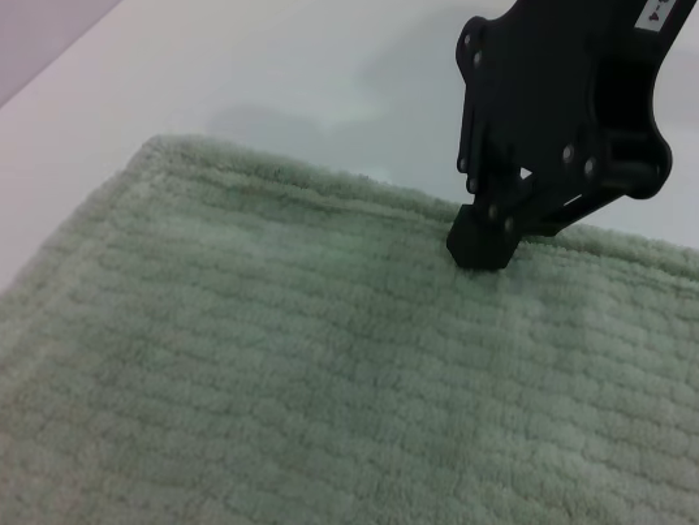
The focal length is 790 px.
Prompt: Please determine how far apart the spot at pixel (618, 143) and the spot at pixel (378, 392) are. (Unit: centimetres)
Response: 10.5

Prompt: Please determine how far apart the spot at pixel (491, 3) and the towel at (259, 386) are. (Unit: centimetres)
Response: 26.5

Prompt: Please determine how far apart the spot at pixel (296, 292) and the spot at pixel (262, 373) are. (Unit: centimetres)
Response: 3.6

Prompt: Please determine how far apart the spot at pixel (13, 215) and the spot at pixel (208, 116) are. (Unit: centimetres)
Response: 9.5

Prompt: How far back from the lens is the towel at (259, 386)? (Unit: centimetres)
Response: 25.6

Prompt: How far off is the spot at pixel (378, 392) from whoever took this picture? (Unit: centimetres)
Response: 25.3

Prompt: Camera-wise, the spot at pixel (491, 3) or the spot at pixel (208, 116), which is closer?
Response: spot at pixel (208, 116)

